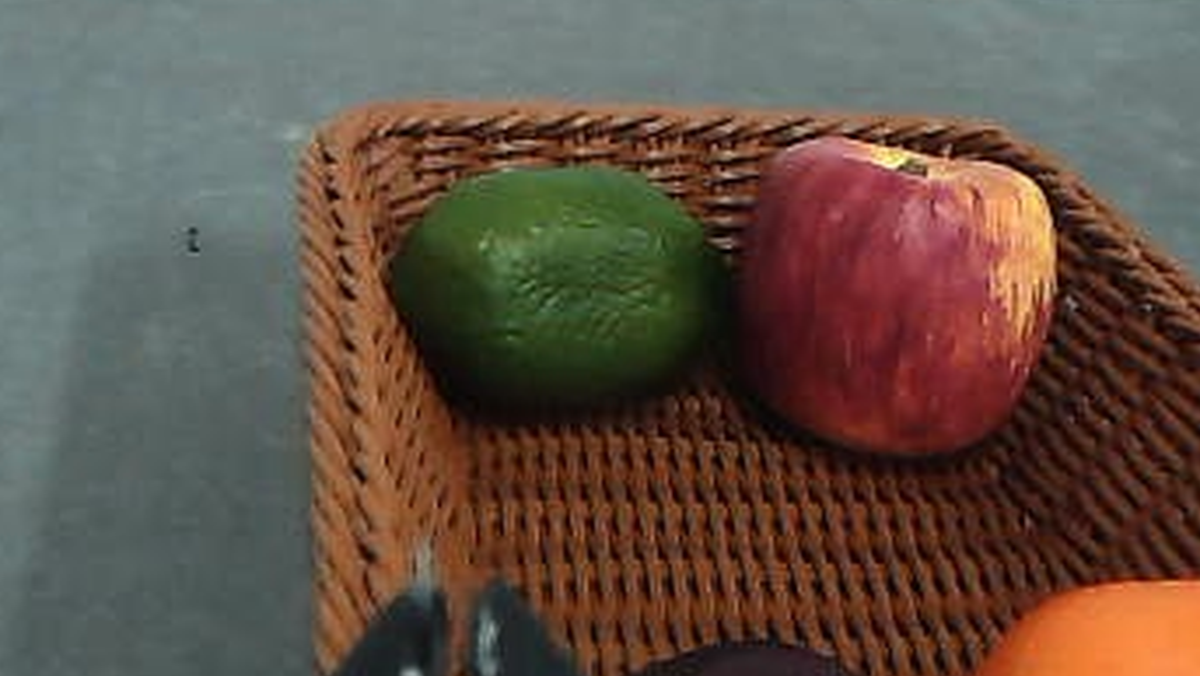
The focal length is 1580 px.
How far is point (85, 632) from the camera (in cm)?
32.1
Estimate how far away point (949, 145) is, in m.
0.425
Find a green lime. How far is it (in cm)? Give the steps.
Location: (551, 288)
Endpoints: (551, 171), (565, 409)
Apparent span = √((565 − 551)² + (409 − 171)²) = 238 px
True span ≈ 5.5 cm
Distance = focal length × true span / apparent span = 1580 × 5.5 / 238 = 36.5 cm
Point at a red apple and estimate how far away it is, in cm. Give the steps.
Location: (893, 264)
Endpoints: (739, 274), (1043, 325)
Apparent span = √((1043 − 739)² + (325 − 274)²) = 308 px
True span ≈ 6.7 cm
Distance = focal length × true span / apparent span = 1580 × 6.7 / 308 = 34.4 cm
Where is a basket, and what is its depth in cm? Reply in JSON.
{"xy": [669, 527], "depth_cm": 34.7}
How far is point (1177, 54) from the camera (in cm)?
69.0
